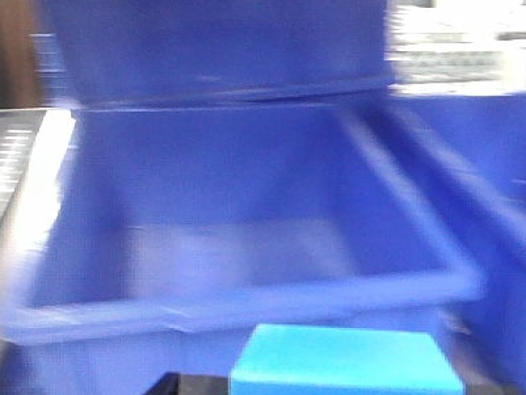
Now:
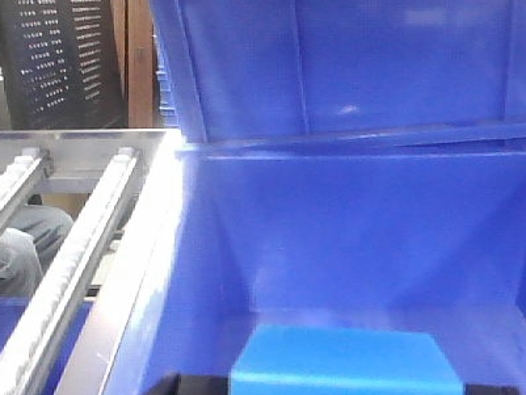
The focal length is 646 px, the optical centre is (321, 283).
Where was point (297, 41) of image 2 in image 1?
[150, 27]
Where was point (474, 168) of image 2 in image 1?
[285, 115]
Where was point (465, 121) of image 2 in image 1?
[278, 83]
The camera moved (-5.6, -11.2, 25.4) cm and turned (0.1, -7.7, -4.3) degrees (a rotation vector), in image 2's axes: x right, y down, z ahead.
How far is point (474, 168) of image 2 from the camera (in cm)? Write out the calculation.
Same point in image 1: (285, 115)
Lens distortion: small
With the camera's turn undone = (285, 115) rotated by (-0.1, 7.7, 4.3) degrees = (385, 117)
Disparity in x = 385 − 474 = -89 px
Pixels from centre = 385 − 321 = 64 px
Depth = (focal length × move right − pixels from centre × move ahead) ÷ disparity = (646 × (-5.6) − 64 × 25.4) ÷ (-89) = (-3617.6 − 1625.6) ÷ (-89) = -5243.2 ÷ (-89) = 58.9 cm
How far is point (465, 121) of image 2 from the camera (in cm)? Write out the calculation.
Same point in image 1: (278, 83)
Lens distortion: small
With the camera's turn undone = (278, 83) rotated by (-0.1, 7.7, 4.3) degrees = (380, 85)
Disparity in x = 380 − 465 = -85 px
Pixels from centre = 380 − 321 = 59 px
Depth = (focal length × move right − pixels from centre × move ahead) ÷ disparity = (646 × (-5.6) − 59 × 25.4) ÷ (-85) = (-3617.6 − 1498.6) ÷ (-85) = -5116.2 ÷ (-85) = 60.2 cm
